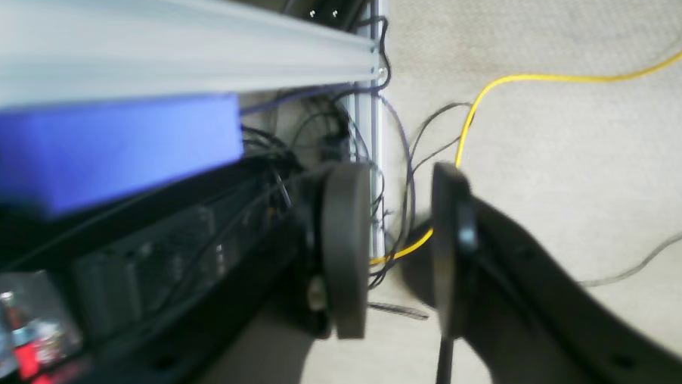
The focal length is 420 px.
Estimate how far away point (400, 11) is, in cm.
72.4
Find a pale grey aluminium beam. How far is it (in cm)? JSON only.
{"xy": [141, 39], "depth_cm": 21.6}
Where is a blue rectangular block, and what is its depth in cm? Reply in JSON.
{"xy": [80, 149], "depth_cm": 17.6}
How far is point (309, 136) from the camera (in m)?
0.81
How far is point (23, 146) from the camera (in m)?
0.16
